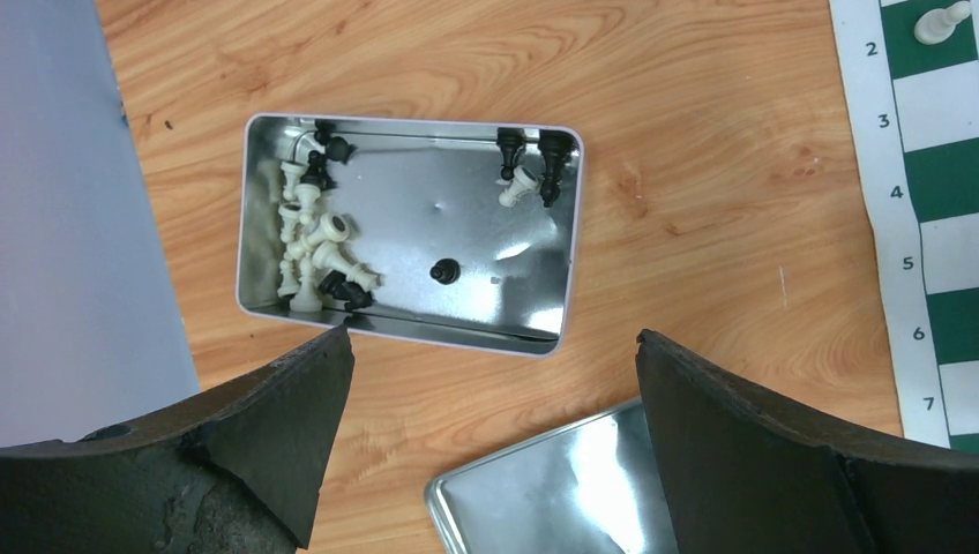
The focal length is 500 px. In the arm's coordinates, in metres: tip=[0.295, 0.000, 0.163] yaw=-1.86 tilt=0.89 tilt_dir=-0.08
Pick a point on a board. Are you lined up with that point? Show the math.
Board: pixel (909, 80)
Spot straight below the gripper: (557, 305)
Gap right in the picture ≈ 0.176 m
Gap up in the picture ≈ 0.119 m
Picture right, in the arm's axes = (cos(yaw), sin(yaw)) = (cos(-1.86), sin(-1.86)) = (-0.285, -0.958)
Picture up, in the arm's axes = (-sin(yaw), cos(yaw)) = (0.958, -0.285)
Move = gap right × picture right + gap up × picture up = 0.176 × (-0.285, -0.958) + 0.119 × (0.958, -0.285) = (0.064, -0.203) m
New position = tip + move = (0.295, 0.000) + (0.064, -0.203) = (0.359, -0.203) m
Distance to move = √(0.064² + (-0.203)²) = 0.213 m
Lined up (within 0.02 m)? 0.213 ≥ 0.02, so no
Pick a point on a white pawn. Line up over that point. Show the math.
White pawn: pixel (328, 256)
Spot straight below the gripper: (557, 305)
Gap right in the picture ≈ -0.138 m
Gap up in the picture ≈ 0.027 m
Picture right, in the arm's axes = (cos(yaw), sin(yaw)) = (cos(-1.86), sin(-1.86)) = (-0.285, -0.958)
Picture up, in the arm's axes = (-sin(yaw), cos(yaw)) = (0.958, -0.285)
Move = gap right × picture right + gap up × picture up = -0.138 × (-0.285, -0.958) + 0.027 × (0.958, -0.285) = (0.065, 0.125) m
New position = tip + move = (0.295, 0.000) + (0.065, 0.125) = (0.360, 0.125) m
Distance to move = √(0.065² + 0.125²) = 0.141 m
Lined up to begin with (within 0.02 m)? 0.141 ≥ 0.02, so no
